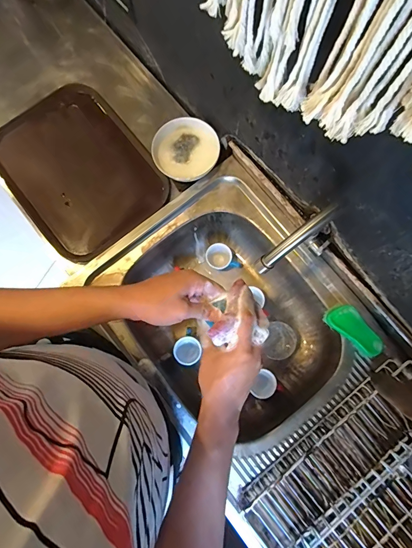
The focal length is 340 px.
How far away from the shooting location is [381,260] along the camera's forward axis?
0.582 metres

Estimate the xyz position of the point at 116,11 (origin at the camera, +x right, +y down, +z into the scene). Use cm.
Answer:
(-21.0, -61.8, 79.9)

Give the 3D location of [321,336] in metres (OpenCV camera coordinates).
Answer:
(0.273, 0.148, 0.808)

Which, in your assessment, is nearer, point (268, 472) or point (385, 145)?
point (385, 145)

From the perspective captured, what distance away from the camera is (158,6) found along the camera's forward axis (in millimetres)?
663

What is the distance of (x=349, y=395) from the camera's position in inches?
27.36

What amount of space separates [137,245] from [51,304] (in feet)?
1.224

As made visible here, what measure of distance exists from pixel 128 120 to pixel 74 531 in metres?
0.811

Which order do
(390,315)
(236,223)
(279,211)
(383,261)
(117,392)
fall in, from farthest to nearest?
1. (236,223)
2. (279,211)
3. (390,315)
4. (383,261)
5. (117,392)

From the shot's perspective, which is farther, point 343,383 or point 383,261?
point 343,383

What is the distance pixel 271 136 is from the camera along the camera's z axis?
1.999 ft

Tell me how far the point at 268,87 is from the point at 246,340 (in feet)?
1.022

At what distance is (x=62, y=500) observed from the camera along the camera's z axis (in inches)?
9.00

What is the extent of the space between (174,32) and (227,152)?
258 mm

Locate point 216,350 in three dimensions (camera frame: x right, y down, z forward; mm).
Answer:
(14, 105, 470)

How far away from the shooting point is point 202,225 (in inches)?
32.74

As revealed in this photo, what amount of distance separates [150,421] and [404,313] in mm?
499

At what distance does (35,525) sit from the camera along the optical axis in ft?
0.680

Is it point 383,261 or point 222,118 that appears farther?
point 222,118

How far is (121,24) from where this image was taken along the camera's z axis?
81.2 centimetres

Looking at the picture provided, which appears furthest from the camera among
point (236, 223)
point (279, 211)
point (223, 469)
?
point (236, 223)

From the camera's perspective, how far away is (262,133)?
627 millimetres

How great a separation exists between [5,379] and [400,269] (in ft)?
1.835
